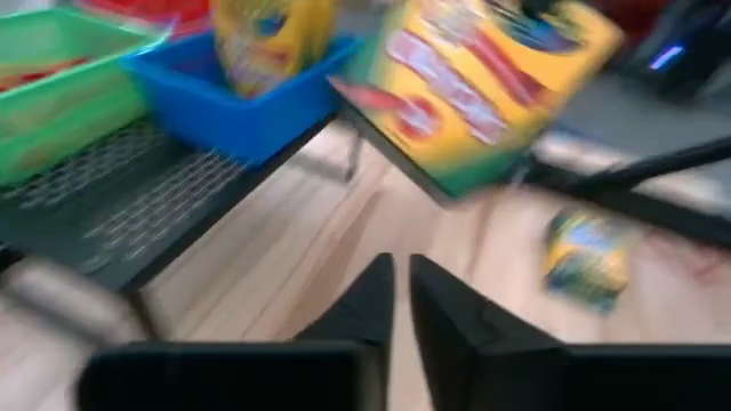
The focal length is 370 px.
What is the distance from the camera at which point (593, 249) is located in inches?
16.13

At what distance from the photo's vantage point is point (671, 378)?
0.035m

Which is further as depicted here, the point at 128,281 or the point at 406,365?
the point at 406,365

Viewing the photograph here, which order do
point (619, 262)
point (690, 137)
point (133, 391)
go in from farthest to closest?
1. point (690, 137)
2. point (619, 262)
3. point (133, 391)

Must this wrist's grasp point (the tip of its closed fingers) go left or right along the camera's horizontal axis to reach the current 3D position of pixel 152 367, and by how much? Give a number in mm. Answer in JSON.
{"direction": "left", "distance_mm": 31}

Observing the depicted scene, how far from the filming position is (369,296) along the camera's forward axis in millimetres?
77

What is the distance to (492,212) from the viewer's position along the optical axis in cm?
47.4

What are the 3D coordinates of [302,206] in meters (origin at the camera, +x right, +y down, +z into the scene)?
(-0.079, -0.003, 0.443)

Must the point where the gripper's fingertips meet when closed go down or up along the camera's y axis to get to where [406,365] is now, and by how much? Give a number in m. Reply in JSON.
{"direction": "down", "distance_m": 0.114}

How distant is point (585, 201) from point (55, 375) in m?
0.593

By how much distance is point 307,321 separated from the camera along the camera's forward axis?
1.088 feet

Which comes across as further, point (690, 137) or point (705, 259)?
point (690, 137)

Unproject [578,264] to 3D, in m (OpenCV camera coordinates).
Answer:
(0.223, 0.059, 0.390)

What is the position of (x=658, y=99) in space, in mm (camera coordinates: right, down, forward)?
(2412, -908, 3042)

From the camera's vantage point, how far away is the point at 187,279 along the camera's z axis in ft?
1.142

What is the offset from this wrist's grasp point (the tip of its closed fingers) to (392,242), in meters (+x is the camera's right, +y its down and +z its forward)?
(0.016, 0.019, 0.306)

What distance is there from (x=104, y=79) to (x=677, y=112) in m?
3.777

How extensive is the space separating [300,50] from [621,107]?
3.303m

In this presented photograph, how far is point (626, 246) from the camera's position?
45.8 centimetres

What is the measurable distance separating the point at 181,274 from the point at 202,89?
0.200 meters

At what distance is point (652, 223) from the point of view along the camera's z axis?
1.593 feet

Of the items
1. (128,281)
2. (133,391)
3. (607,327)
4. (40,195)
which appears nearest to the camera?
(133,391)

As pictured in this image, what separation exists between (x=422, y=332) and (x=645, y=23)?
3.935 metres

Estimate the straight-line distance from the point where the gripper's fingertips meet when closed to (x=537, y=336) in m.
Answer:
0.052

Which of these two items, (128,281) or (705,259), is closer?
(128,281)

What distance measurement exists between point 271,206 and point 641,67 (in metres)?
3.743

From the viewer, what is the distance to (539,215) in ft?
1.585
